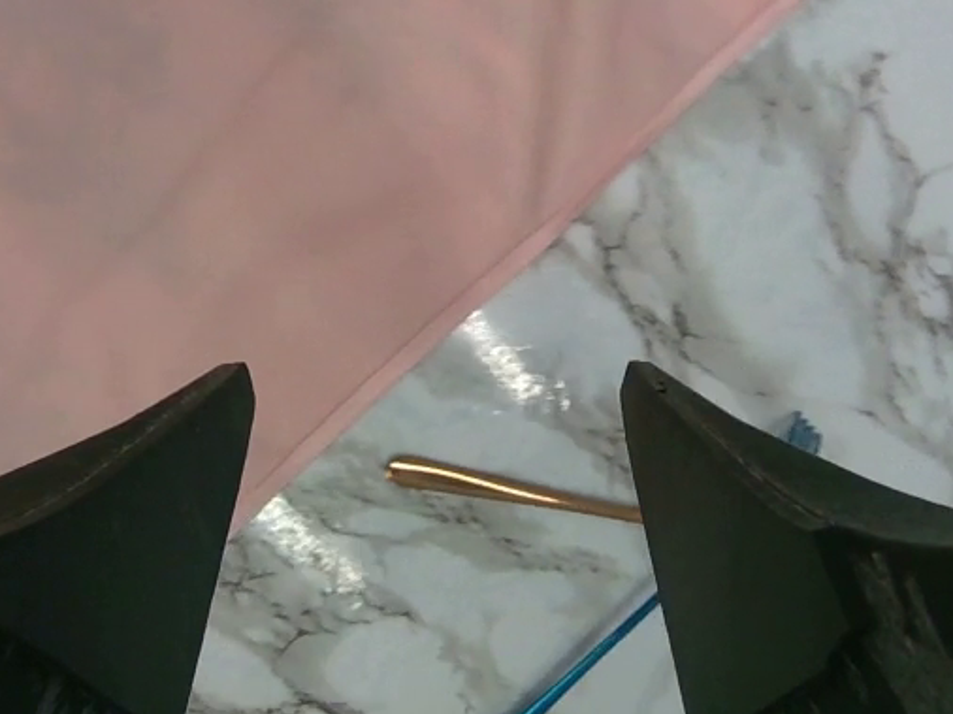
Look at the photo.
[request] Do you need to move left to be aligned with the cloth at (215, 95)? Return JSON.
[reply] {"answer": true}
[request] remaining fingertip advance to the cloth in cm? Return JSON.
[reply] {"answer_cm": 11.2}
